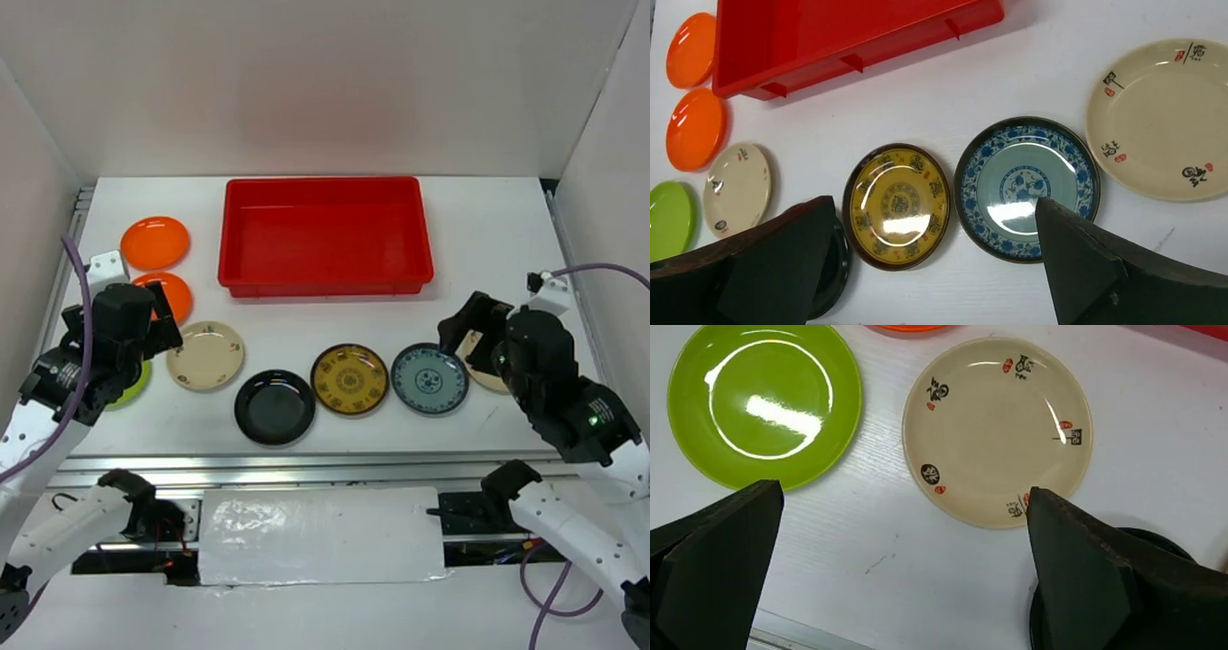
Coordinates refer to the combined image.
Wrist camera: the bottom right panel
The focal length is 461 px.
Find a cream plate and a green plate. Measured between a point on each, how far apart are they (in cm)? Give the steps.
Cream plate: pixel (997, 432), depth ≈ 37.1 cm
Green plate: pixel (765, 396), depth ≈ 36.4 cm
Gap in the image plane ≈ 18.8 cm
Depth gap = 37.1 − 36.4 = 0.7 cm
Distance = √(gap in the image plane² + depth gap²) = √(18.8² + 0.7²) = 18.8 cm
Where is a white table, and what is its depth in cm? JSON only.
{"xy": [1201, 428], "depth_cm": 38.2}
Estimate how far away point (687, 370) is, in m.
0.35
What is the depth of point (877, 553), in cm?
36.2
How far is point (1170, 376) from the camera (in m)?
0.39
